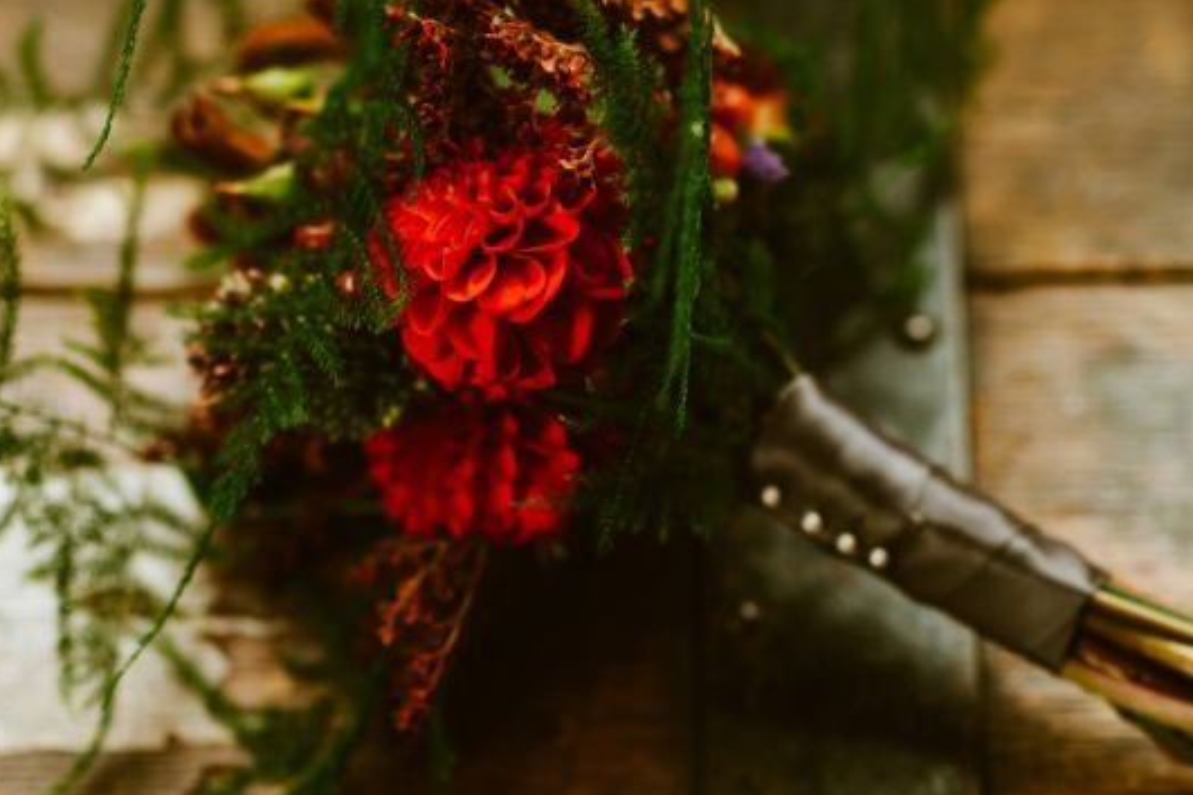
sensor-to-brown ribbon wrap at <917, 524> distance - 0.807 metres
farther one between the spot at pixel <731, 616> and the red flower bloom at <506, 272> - the spot at pixel <731, 616>
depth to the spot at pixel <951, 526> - 0.805 metres
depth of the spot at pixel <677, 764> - 0.852 metres
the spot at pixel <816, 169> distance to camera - 0.900 metres
